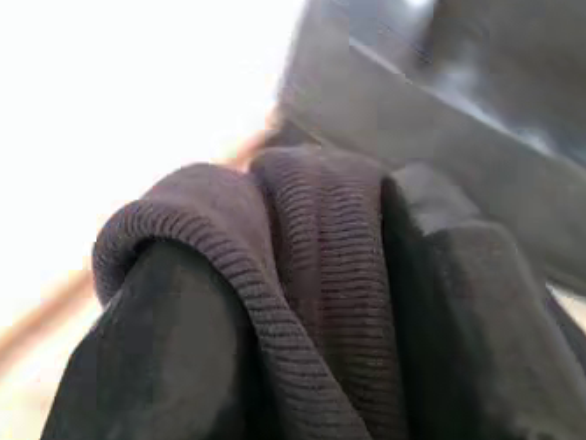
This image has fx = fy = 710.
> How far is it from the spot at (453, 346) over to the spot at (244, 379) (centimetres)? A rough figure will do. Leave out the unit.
2
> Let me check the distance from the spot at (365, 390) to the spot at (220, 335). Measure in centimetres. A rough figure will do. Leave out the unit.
2
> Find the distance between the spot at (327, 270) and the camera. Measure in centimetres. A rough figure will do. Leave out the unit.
8
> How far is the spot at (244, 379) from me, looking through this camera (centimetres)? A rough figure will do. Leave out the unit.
6
